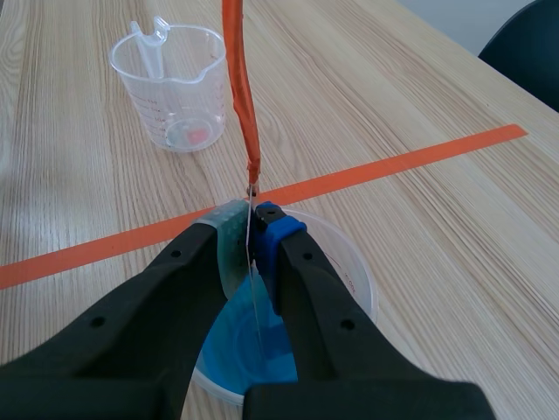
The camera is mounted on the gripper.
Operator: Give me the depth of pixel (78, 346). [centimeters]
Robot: It's roughly 5.9 cm from the lens.
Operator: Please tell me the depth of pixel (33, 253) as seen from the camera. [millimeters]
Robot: It's 263 mm away.
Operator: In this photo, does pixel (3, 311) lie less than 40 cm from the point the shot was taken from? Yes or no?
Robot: yes
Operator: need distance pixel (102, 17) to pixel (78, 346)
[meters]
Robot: Looks like 0.586 m.
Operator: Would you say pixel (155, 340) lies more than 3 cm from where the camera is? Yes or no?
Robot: yes
